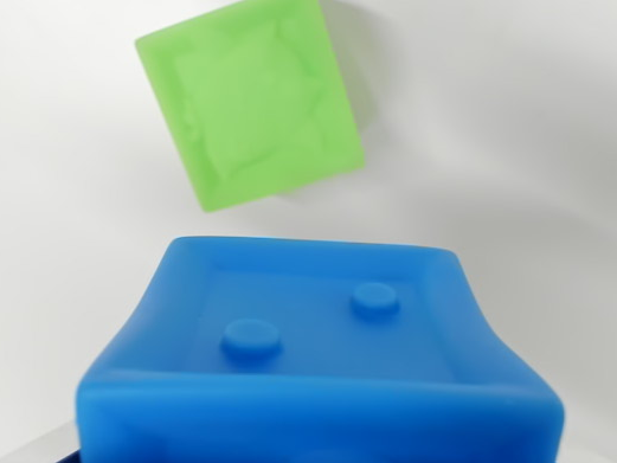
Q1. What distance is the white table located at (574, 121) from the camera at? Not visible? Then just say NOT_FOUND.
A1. 9.1 inches.

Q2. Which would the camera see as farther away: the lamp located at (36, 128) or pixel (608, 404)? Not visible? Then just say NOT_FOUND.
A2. NOT_FOUND

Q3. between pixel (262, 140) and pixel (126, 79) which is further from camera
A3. Pixel (126, 79).

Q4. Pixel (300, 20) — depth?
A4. 7.0 inches.

